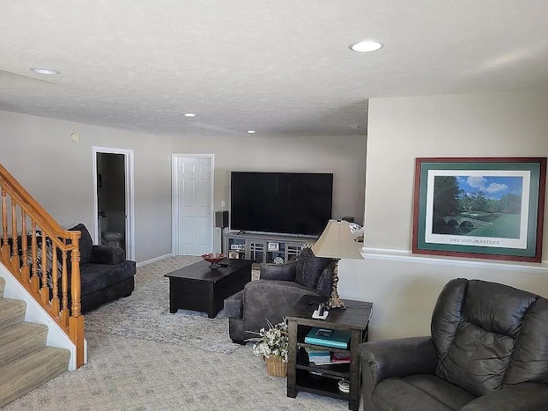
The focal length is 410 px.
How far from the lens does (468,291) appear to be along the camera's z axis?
8.67 ft

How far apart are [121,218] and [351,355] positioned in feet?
21.0

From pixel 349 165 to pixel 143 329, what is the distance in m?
4.18

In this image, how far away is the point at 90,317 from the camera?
465 centimetres

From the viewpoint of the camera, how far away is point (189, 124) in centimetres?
565

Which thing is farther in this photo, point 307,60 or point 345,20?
point 307,60

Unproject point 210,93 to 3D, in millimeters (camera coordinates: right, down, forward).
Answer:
(-534, -934, 3425)

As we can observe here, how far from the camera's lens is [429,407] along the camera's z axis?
2.13 m

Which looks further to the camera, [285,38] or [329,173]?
[329,173]

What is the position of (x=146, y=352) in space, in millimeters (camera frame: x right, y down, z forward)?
(-1177, 1360, 3785)

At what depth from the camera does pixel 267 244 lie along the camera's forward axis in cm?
710

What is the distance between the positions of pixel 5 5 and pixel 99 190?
6.85 meters

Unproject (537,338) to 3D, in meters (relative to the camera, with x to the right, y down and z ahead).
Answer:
(1.41, 0.71, 2.18)

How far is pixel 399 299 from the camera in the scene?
3605 mm

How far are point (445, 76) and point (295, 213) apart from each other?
445 cm

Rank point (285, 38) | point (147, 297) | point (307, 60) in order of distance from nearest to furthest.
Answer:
point (285, 38) < point (307, 60) < point (147, 297)

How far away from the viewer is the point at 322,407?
2.96 metres

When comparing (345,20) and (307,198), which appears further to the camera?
(307,198)

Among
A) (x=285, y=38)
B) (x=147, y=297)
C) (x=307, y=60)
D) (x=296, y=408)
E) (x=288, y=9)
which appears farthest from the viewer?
(x=147, y=297)

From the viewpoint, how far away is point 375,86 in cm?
311

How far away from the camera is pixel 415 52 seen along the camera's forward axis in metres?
2.24

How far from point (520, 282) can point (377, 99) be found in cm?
192

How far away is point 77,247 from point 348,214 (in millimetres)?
4544
